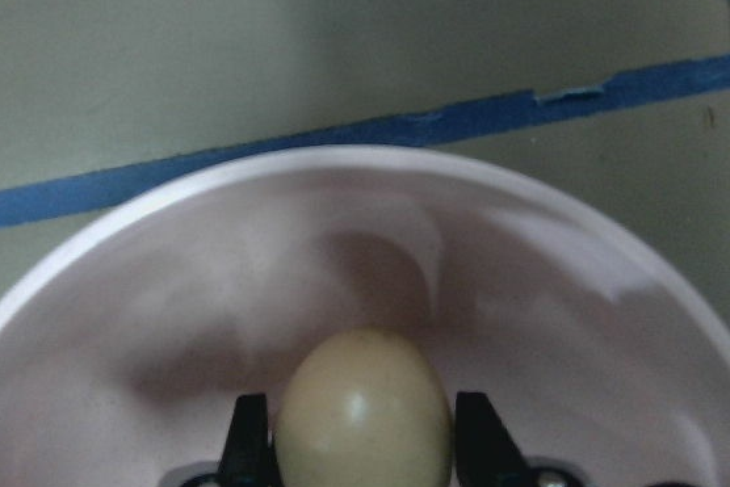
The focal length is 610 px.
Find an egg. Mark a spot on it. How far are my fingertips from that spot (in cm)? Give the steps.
Where the fingertips would meet: pixel (360, 430), depth ≈ 16.0 cm
Egg: pixel (364, 423), depth ≈ 13.2 cm
Forward = object depth - fingertip depth = 13.2 - 16.0 = -2.8 cm
Right of the fingertips ≈ -0.1 cm
Down from the fingertips ≈ -1.2 cm
Straight-line distance = sqrt(forward^2 + right^2 + down^2) = sqrt((-2.8)^2 + (-0.1)^2 + (-1.2)^2) = 3.0 cm
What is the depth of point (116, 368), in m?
0.149
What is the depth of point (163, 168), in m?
0.162
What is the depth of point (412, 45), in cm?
16.2
